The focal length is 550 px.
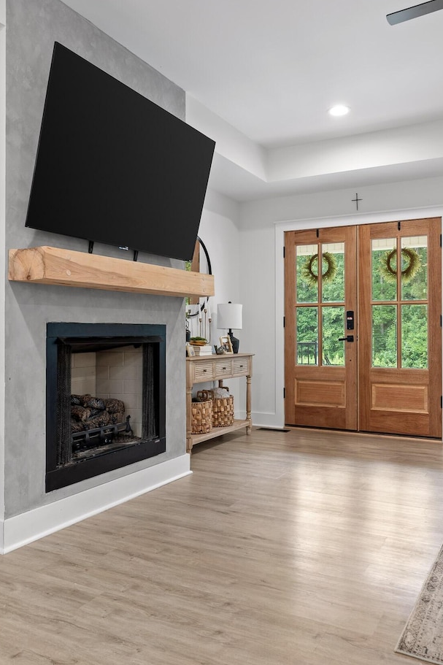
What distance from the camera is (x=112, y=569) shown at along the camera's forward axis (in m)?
2.24

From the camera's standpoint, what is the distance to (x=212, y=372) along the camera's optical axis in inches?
180

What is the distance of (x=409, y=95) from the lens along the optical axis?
156 inches

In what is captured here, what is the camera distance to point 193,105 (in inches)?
158

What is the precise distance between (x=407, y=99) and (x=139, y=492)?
131 inches

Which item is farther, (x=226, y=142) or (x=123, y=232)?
(x=226, y=142)

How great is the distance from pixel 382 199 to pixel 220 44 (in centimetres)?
251

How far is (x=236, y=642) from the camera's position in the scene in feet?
5.66

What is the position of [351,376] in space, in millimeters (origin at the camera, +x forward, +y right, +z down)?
(5325, 1252, 422)

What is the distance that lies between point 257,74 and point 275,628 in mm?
3236

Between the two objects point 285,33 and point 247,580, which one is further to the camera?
point 285,33

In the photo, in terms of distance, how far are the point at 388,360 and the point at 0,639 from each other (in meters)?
4.17

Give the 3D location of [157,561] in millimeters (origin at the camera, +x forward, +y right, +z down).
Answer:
(2320, -270, 962)

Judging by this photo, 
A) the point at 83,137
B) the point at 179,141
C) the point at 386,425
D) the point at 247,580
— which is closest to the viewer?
the point at 247,580

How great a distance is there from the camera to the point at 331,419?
214 inches

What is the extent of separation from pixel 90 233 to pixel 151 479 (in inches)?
60.8

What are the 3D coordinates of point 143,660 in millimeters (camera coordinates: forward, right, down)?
(1631, -230, 967)

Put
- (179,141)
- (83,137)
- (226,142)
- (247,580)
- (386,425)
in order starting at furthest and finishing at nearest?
(386,425)
(226,142)
(179,141)
(83,137)
(247,580)

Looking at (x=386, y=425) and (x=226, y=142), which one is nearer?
(x=226, y=142)

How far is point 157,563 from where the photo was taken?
231 cm

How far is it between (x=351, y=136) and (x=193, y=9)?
226 centimetres

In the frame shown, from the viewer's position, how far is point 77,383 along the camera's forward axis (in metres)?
3.48

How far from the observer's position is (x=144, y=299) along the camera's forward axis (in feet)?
11.2
